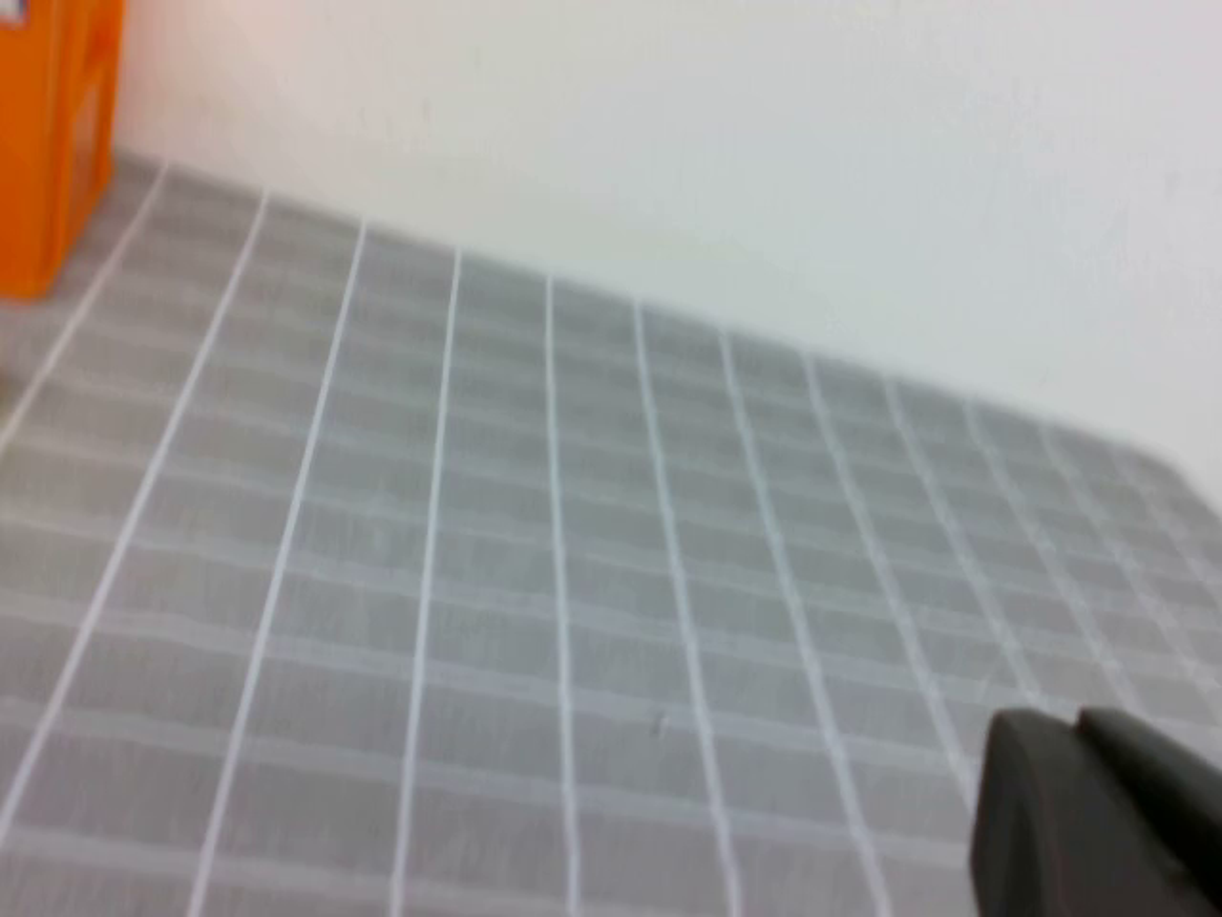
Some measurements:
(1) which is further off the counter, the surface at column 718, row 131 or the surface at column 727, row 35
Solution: the surface at column 727, row 35
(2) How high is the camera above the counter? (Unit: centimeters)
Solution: 27.0 centimeters
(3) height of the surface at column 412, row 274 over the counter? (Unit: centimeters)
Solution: 0.0 centimeters
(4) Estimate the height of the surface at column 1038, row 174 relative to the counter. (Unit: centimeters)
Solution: 12.4 centimeters
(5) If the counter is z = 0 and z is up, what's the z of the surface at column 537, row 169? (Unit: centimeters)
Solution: 4.8 centimeters
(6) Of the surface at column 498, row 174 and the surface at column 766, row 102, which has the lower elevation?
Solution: the surface at column 498, row 174
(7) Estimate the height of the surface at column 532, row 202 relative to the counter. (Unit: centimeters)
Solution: 3.0 centimeters
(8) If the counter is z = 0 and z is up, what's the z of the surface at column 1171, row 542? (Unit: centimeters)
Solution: 0.0 centimeters
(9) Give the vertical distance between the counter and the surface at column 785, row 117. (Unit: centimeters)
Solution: 11.1 centimeters
